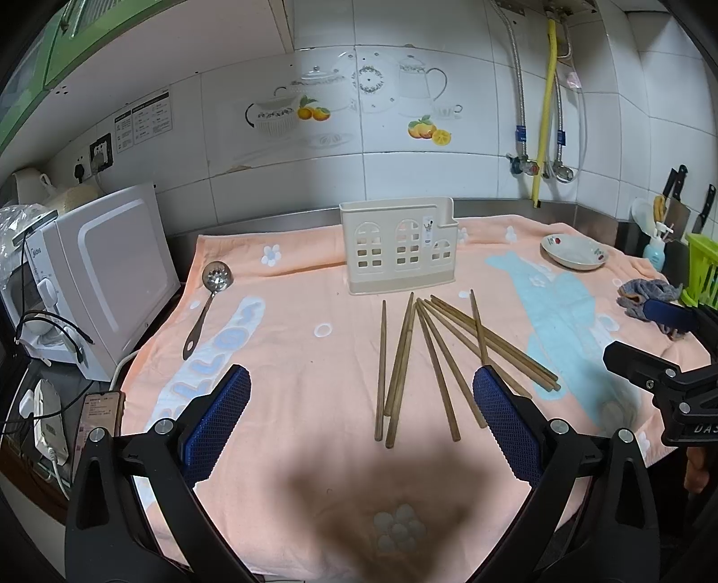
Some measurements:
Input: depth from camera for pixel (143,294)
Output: About 37.3 centimetres.
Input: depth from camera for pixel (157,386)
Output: About 27.5 centimetres.
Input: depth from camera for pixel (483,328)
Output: About 34.7 centimetres.
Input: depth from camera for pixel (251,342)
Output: About 36.0 centimetres.
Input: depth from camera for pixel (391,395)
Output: About 27.0 centimetres.
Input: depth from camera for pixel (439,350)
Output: About 32.6 centimetres.
